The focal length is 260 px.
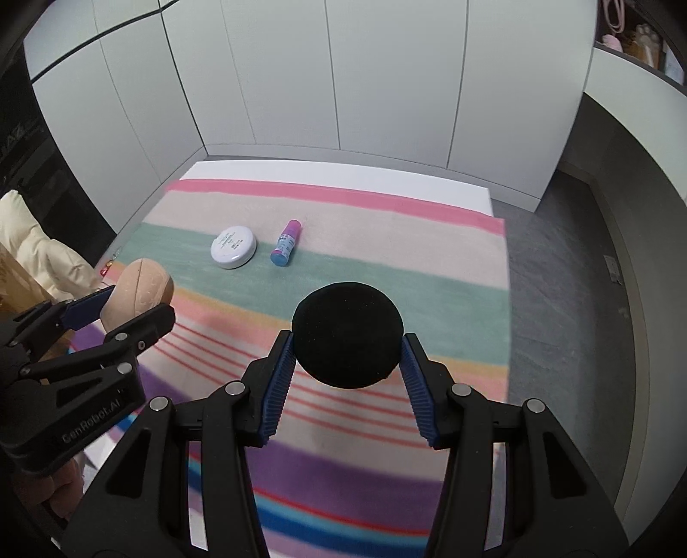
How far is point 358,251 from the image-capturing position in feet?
0.94

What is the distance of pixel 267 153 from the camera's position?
1.24 meters

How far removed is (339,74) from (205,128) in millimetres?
891

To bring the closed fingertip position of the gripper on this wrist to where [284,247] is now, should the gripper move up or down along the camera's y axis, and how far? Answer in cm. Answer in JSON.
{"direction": "up", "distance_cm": 6.0}

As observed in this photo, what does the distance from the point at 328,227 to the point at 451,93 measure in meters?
0.79

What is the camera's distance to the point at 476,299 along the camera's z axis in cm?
24.2

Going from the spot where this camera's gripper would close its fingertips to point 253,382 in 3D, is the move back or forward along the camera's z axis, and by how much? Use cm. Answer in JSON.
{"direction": "back", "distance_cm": 4.9}

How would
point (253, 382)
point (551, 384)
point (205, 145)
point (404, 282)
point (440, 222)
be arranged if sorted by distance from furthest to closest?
point (205, 145) > point (551, 384) > point (440, 222) > point (404, 282) > point (253, 382)

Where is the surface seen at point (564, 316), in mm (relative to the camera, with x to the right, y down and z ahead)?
(748, 159, 652)

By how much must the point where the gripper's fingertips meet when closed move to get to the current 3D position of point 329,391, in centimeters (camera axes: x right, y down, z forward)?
(-1.4, 6.5, 7.7)

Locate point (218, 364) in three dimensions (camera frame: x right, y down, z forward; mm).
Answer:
(-121, 91, 223)

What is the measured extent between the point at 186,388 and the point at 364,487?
0.614 ft

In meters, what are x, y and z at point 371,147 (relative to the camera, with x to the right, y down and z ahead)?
(0.117, -0.519, 1.027)

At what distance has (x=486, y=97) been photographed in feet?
2.16

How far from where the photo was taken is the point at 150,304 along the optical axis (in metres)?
0.13

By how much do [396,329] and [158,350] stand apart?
26.5 cm

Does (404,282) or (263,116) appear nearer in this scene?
(404,282)

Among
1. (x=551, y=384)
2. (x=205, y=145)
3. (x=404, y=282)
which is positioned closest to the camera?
(x=404, y=282)

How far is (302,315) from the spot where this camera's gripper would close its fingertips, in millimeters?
27

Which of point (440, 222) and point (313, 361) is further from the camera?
point (440, 222)

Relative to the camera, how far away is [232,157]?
131.9 centimetres

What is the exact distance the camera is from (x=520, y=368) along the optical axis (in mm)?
592

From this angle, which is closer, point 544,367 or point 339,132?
point 544,367

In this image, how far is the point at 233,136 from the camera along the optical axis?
1.21 metres

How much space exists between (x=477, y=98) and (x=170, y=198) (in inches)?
36.96

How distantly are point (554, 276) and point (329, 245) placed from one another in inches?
35.82

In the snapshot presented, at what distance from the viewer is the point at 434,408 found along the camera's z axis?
0.223 ft
